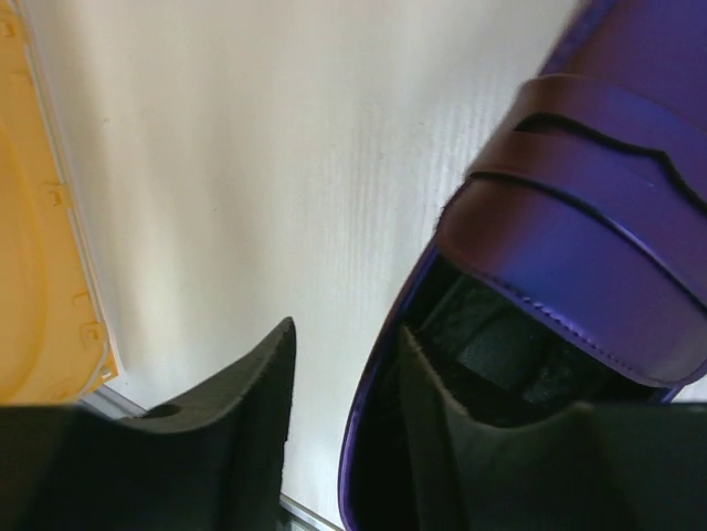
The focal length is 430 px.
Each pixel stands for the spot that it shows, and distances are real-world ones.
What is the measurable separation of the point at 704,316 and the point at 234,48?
0.800ft

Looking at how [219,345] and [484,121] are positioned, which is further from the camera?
[219,345]

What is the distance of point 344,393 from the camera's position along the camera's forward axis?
27.6cm

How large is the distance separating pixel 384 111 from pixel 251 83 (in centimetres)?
8.5

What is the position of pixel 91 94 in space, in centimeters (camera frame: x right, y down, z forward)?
(-19.3, -12.7, 31.7)

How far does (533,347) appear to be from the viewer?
0.550ft

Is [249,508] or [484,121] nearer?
[249,508]

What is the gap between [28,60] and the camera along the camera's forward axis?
33.4cm

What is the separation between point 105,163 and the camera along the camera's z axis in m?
0.332

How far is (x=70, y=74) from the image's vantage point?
12.68 inches

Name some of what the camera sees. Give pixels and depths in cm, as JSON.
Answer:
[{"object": "shoe", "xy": [597, 166], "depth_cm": 9.7}]

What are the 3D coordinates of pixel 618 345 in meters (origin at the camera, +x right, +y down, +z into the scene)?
(0.062, 0.018, 0.100)

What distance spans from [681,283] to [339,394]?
0.704 feet

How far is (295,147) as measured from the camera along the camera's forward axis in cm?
23.9

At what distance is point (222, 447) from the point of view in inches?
2.36

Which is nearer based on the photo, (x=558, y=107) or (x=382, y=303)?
(x=558, y=107)

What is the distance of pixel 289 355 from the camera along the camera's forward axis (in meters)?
0.125

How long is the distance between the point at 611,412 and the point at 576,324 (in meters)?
0.071
